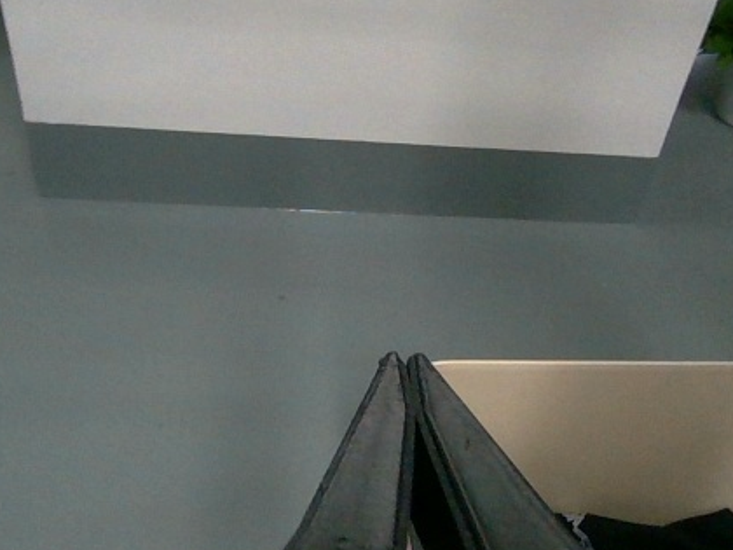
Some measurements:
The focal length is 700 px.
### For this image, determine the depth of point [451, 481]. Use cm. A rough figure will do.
Close to 8 cm.

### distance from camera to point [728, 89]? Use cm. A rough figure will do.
Close to 143 cm.

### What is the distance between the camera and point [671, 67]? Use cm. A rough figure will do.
Maybe 92 cm.

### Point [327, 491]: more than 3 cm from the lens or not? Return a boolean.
true

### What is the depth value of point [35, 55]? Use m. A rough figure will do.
Around 0.85 m.

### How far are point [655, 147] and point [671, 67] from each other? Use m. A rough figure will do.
Straight line: 0.12 m.

